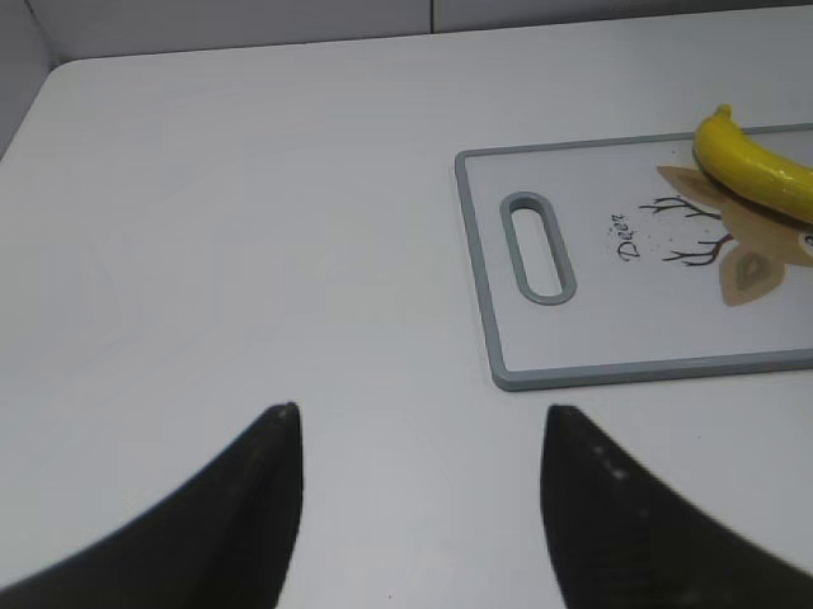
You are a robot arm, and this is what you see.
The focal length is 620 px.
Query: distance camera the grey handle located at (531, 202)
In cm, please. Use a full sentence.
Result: The grey handle located at (531, 202) has a depth from the camera of 48.2 cm.
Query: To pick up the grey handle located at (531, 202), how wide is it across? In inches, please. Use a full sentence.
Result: The grey handle located at (531, 202) measures 1.6 in across.
